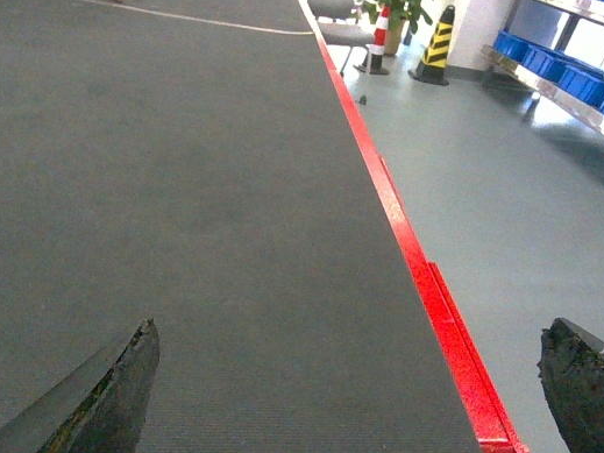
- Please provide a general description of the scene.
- The photo shows a dark, matte surface bordered on its right side by a bright red strip, with a smooth grey floor beyond it. In the background there are striped safety markers, a green plant and a row of blue containers on a shelf. Two dark gripper fingers are visible at the lower left and lower right edges.
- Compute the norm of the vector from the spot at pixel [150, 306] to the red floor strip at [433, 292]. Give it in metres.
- about 0.288 m
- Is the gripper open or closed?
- Open
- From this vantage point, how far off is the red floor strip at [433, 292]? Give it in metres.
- about 0.496 m
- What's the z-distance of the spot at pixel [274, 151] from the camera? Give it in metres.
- about 0.718 m
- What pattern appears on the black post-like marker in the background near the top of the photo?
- Yellow and black diagonal stripes
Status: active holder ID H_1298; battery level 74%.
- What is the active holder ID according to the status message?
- H_1298
